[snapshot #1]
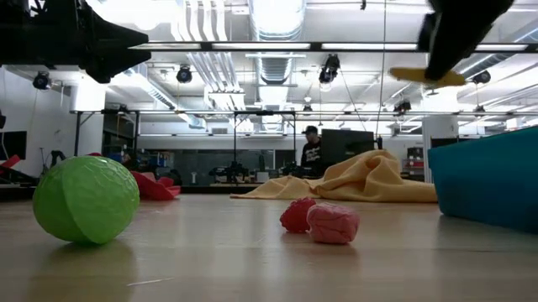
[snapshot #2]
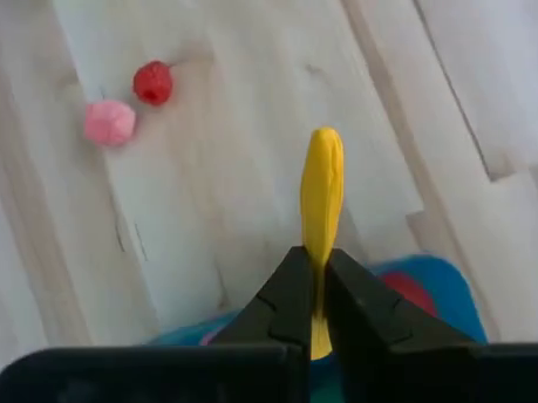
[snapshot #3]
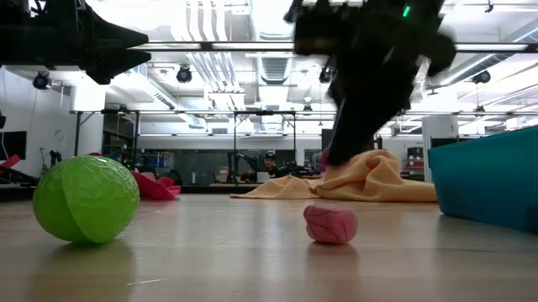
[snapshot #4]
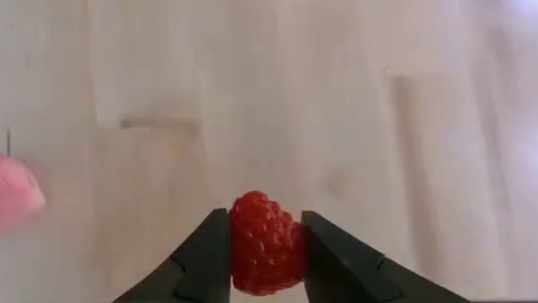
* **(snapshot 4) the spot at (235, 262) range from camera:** 89 mm
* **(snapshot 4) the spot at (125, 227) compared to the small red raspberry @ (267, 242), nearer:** the small red raspberry @ (267, 242)
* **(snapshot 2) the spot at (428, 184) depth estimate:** 230 mm
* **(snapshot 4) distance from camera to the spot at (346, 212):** 157 mm
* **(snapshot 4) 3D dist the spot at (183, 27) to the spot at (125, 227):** 86 mm
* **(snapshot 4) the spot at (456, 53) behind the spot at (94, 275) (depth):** 42 mm
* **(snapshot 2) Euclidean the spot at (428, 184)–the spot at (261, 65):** 128 mm
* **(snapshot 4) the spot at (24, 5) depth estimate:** 144 mm
